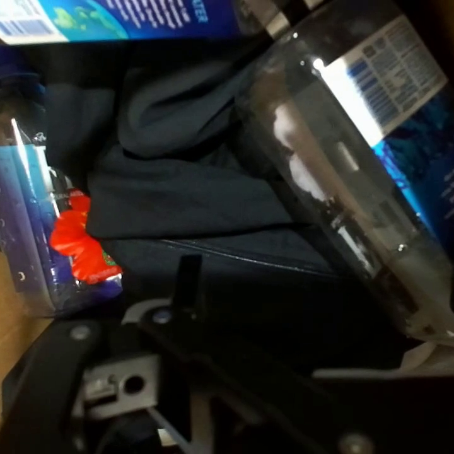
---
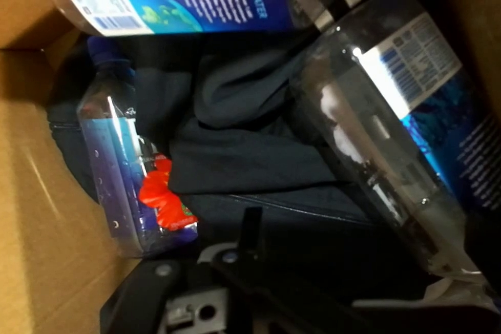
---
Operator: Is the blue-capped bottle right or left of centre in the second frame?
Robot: left
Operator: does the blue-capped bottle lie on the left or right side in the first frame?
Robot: left
